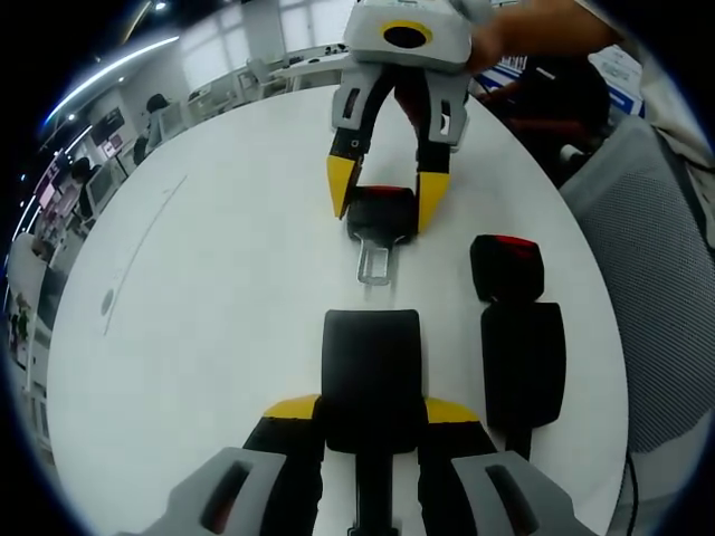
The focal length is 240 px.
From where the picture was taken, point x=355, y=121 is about 13.4 cm away.
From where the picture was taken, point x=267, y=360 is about 13.3 cm away.
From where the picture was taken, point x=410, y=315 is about 11.2 cm away.
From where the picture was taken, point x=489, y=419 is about 10.5 cm away.
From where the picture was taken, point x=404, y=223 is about 16.0 cm away.
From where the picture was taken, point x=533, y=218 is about 19.2 cm away.
